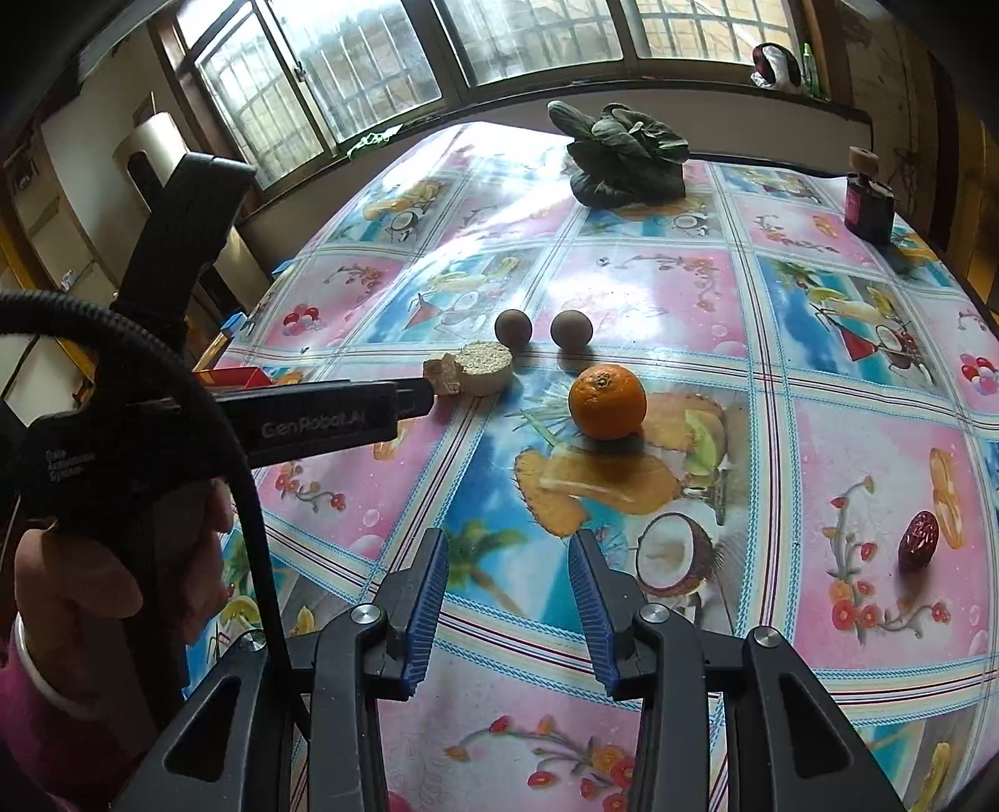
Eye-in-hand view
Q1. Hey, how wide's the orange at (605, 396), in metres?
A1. 0.03

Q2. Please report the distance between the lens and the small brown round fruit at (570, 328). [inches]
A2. 8

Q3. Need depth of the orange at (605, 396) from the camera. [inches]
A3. 6

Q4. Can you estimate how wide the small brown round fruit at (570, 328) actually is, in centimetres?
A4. 2

